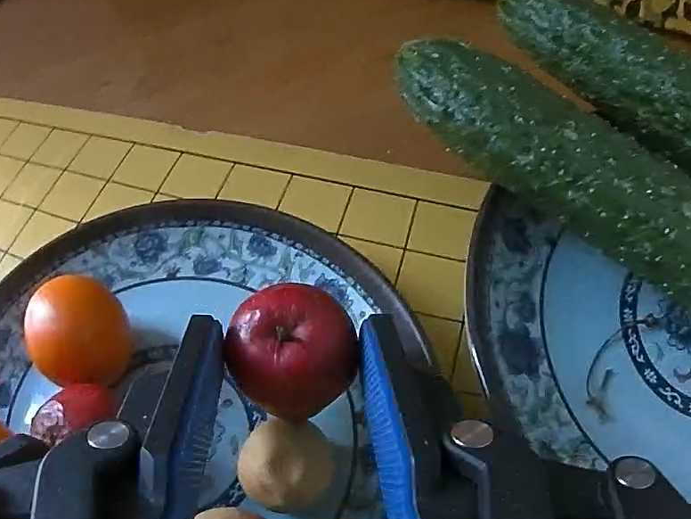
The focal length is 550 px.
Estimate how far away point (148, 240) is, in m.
0.18
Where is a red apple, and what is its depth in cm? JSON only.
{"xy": [290, 341], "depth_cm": 11.3}
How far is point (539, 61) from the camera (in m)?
0.18
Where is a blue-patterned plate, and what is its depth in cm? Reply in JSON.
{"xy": [602, 369], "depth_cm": 13.6}
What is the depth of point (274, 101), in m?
0.24
